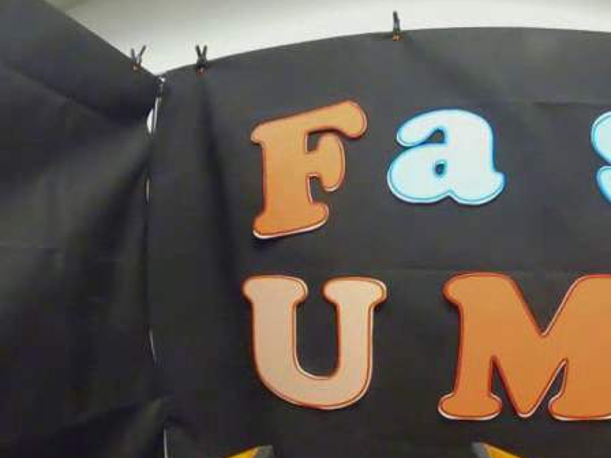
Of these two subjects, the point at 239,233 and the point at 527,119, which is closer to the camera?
the point at 527,119

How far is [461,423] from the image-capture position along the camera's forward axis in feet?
2.293

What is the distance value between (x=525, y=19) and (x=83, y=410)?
68.44 inches

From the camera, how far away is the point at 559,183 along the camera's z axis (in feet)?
2.451

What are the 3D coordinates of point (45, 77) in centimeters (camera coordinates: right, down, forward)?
(-63.6, -42.8, 86.0)

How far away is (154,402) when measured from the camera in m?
1.045

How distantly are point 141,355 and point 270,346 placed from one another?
0.381 m

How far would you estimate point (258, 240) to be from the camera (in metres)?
1.021

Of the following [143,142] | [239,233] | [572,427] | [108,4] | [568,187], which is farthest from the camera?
[108,4]

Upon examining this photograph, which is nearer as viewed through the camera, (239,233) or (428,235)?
(428,235)

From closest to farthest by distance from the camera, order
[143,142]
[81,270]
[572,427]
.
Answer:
[572,427], [81,270], [143,142]

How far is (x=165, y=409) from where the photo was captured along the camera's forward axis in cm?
105.5

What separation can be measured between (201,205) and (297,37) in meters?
0.741

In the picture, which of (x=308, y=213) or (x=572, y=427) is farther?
(x=308, y=213)

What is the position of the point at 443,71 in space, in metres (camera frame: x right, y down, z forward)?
(0.311, -0.433, 0.939)

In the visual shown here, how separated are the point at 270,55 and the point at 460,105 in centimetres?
59.3

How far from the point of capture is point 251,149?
1.095 m

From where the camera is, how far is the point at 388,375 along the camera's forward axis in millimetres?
790

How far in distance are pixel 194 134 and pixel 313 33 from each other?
56.5 cm

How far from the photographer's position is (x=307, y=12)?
1.397 metres

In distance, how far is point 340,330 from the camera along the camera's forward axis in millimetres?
865

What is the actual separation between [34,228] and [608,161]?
1188mm

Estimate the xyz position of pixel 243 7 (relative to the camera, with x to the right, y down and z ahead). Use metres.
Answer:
(-0.276, -0.996, 1.516)
